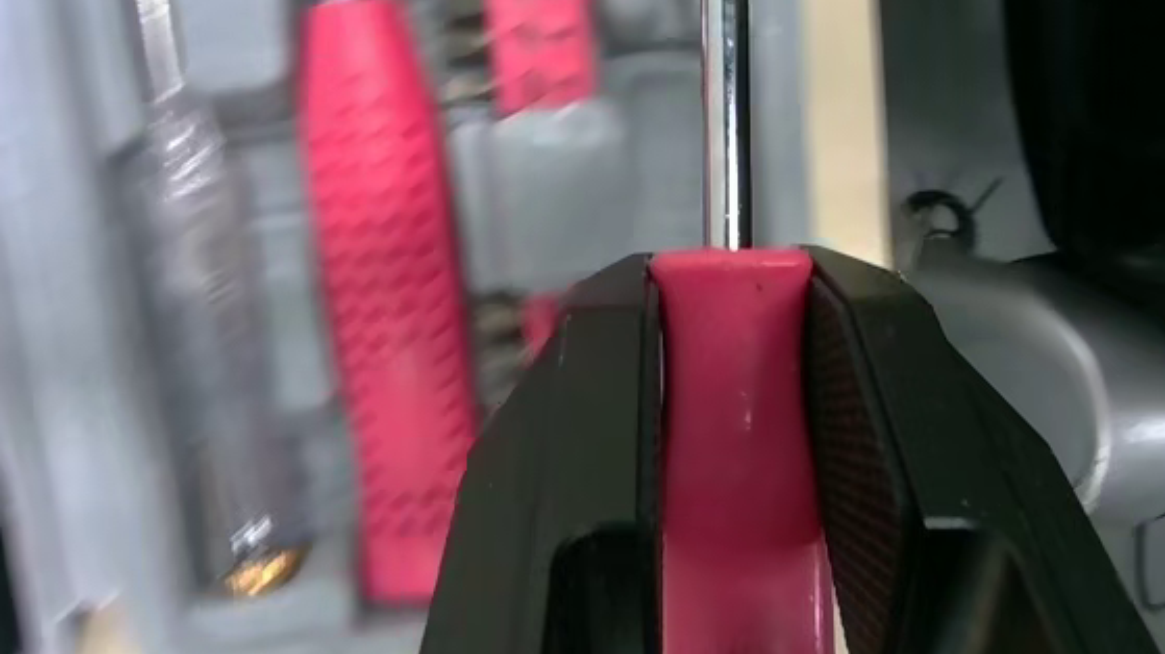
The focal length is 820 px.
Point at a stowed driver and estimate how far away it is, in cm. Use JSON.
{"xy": [386, 225], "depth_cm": 13.4}
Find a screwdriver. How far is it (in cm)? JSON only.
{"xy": [730, 332], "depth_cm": 8.5}
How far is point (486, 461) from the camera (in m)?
0.063
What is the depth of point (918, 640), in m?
0.062
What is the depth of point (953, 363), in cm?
6.9
